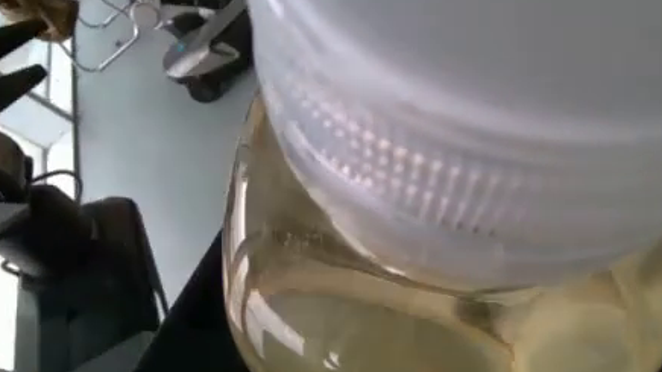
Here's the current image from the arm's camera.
**Range to the point at 70,223 (centimeters)?**
Close to 52 centimetres.

**Is the point at 75,52 at less than 100 centimetres from the camera?**
no

**What distance is the point at 69,72 from the camera at (centimeters)?**
About 318 centimetres from the camera.

